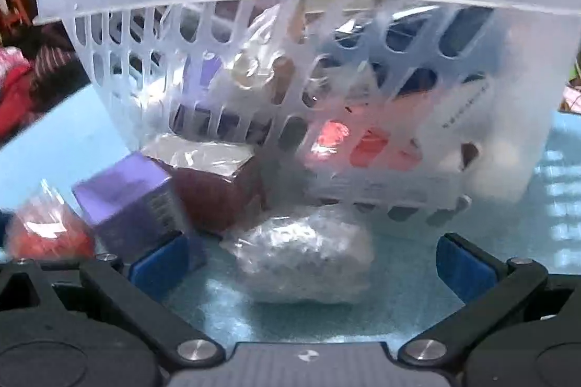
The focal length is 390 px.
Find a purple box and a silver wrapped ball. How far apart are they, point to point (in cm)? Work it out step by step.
Purple box: at (131, 207), depth ~ 14.1 cm
Silver wrapped ball: at (306, 259), depth ~ 13.5 cm
Offset in the image plane ~ 7.2 cm
Depth offset = 14.1 - 13.5 = 0.6 cm
Straight-line distance = sqrt(offset in the image plane**2 + depth offset**2) = sqrt(7.2**2 + 0.6**2) = 7.2 cm
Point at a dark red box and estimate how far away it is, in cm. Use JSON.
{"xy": [215, 184], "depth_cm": 16.1}
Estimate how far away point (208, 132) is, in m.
0.178
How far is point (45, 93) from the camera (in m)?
0.800
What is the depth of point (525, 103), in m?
0.120
